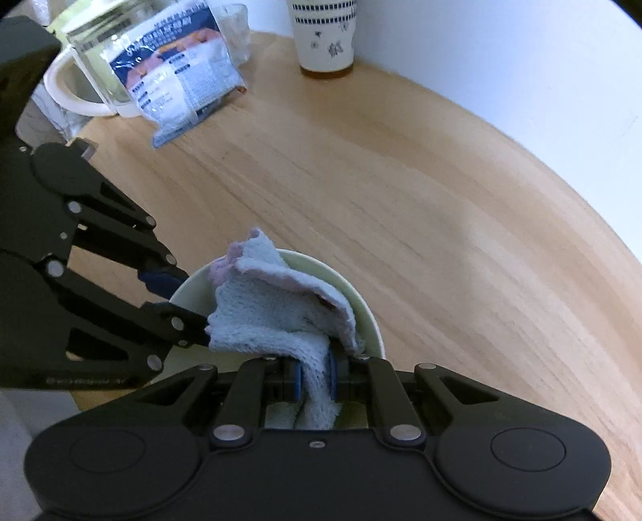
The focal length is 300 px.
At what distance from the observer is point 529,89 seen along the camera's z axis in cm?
18.7

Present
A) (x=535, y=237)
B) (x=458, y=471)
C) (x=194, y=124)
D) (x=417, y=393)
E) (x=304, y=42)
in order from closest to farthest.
(x=458, y=471), (x=417, y=393), (x=535, y=237), (x=304, y=42), (x=194, y=124)

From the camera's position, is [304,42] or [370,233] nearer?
[370,233]

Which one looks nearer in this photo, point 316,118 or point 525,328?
point 525,328

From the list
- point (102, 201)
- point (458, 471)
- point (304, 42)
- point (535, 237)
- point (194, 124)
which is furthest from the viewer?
point (194, 124)

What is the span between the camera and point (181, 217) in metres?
0.249

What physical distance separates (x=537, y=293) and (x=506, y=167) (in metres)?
0.128

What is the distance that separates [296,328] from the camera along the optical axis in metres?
0.128

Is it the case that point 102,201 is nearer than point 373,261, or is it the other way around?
point 102,201

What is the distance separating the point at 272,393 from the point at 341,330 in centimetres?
4.5

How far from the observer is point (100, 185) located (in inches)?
4.79

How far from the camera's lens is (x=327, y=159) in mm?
253

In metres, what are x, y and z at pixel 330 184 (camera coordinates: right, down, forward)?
(0.012, -0.079, 0.243)

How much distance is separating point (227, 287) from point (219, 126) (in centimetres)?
24.2

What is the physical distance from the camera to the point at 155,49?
0.217m

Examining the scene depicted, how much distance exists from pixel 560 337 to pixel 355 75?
0.349 metres

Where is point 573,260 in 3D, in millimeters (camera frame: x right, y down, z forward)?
(232, -17, 196)

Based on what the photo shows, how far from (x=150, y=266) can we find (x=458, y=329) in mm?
198

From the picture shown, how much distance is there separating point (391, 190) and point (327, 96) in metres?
0.146

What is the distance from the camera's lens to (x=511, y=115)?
0.740 ft

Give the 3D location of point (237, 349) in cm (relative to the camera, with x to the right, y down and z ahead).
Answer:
(-3.1, 2.7, 11.3)

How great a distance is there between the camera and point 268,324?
12.3 cm

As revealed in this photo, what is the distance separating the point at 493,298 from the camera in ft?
0.645
